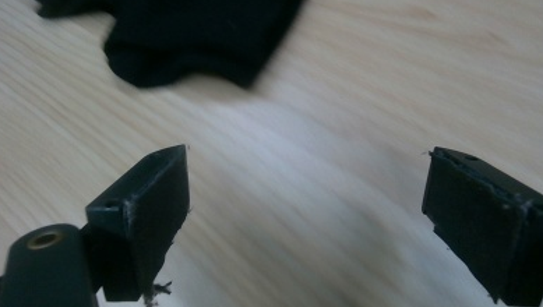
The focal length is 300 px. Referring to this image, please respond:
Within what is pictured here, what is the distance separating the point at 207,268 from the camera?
0.386ft

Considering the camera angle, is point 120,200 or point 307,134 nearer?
point 120,200

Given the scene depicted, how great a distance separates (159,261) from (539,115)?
0.552ft

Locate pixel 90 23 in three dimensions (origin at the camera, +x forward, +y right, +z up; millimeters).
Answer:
(191, -115, 83)

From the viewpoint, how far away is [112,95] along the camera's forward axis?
0.162m

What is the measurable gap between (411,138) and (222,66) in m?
0.098

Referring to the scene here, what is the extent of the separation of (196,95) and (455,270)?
0.451 feet

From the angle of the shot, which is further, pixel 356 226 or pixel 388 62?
pixel 388 62

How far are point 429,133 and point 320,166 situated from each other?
52 mm

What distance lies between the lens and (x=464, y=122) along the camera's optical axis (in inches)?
5.41

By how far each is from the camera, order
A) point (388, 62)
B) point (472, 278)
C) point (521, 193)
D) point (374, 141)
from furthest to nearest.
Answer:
1. point (388, 62)
2. point (374, 141)
3. point (472, 278)
4. point (521, 193)

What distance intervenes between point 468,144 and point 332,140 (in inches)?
2.34

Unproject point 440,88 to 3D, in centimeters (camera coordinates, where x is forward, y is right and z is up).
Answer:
(14.7, 8.3, 3.2)

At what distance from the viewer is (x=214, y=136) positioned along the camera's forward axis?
0.145 m

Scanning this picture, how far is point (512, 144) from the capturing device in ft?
0.428

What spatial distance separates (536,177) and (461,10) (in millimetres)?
103

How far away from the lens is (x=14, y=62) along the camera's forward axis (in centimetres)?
18.0

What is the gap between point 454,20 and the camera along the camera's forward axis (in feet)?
0.546

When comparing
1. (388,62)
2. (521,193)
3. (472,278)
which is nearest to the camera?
(521,193)

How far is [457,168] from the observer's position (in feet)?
0.254

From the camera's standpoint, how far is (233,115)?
14.9 centimetres

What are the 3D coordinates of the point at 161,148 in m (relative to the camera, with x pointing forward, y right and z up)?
(0.145, -0.052, 0.002)

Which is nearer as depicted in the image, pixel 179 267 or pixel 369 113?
pixel 179 267
